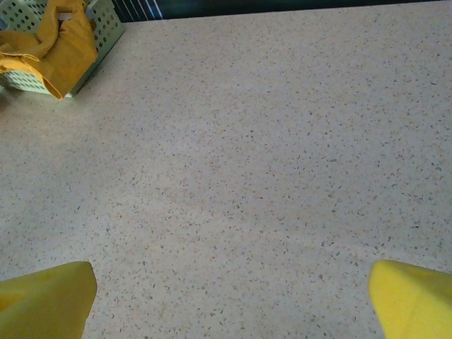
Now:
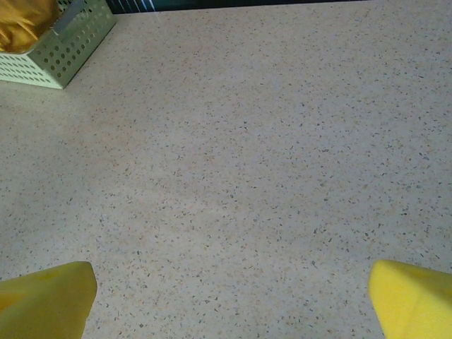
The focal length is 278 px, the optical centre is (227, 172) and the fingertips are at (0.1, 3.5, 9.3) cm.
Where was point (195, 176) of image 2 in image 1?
[201, 185]
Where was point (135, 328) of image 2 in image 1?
out of view
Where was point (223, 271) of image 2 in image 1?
[228, 284]
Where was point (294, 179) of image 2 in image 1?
[301, 190]
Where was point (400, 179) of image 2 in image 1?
[411, 191]
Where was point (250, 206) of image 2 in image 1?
[256, 217]
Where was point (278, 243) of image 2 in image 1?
[285, 255]
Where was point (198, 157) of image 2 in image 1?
[204, 167]
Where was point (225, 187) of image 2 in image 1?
[231, 197]
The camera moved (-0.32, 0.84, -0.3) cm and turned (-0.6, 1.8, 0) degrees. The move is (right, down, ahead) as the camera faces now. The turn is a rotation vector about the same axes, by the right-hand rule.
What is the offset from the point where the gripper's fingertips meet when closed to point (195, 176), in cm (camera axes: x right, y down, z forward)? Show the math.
In image 1: (201, 185)
Lens distortion: small
Corrected for the turn = (201, 185) rotated by (0.6, -1.8, 0) degrees = (192, 182)
Disparity in y = 182 − 176 = 6 px, too small to triangulate
Depth ≈ 34.2 cm
Right of the camera = (x − centre x) × depth / focal length = (195 − 227) × 34.2 / 278 = -3.9 cm
Down from the camera = (y − centre y) × depth / focal length = (176 − 172) × 34.2 / 278 = 0.5 cm
From the fingertips = (right, down, depth) − fingertips = (-3.9, 0.5, 34.2) − (0.1, 3.5, 9.3) = (-4.0, -3.0, 24.9) cm
If I closed now, would that point be between the fingertips? no
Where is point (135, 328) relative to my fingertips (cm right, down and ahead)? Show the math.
In image 1: out of view, so can't triangulate
Depth ≈ 27.2 cm
Right of the camera ≈ -9.1 cm
Down from the camera ≈ 15.5 cm
From the fingertips = (right, down, depth) − fingertips = (-9.1, 15.5, 27.2) − (0.1, 3.5, 9.3) = (-9.2, 12.0, 17.9) cm
If I closed now, would that point be between the fingertips? no
